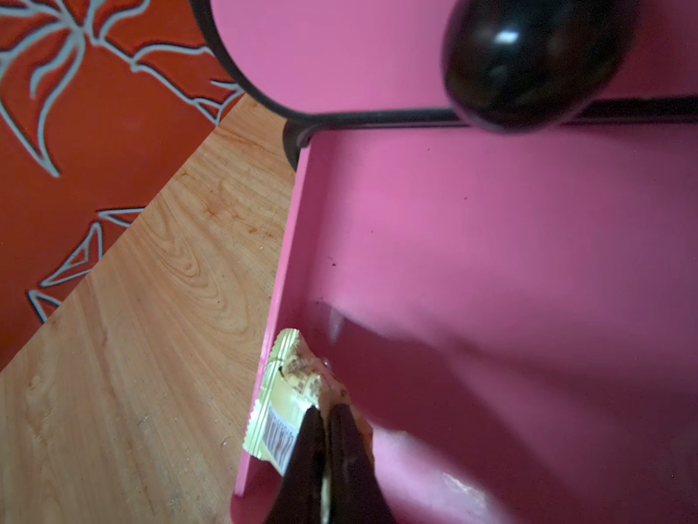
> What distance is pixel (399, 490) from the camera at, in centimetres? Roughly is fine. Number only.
13
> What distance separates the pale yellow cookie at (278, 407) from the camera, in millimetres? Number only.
106
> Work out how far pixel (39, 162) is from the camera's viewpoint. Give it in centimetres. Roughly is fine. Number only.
31
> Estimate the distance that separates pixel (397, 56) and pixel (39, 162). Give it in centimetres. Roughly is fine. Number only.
45
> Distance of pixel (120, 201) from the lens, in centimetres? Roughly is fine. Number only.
39
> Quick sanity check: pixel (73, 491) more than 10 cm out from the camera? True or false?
True.
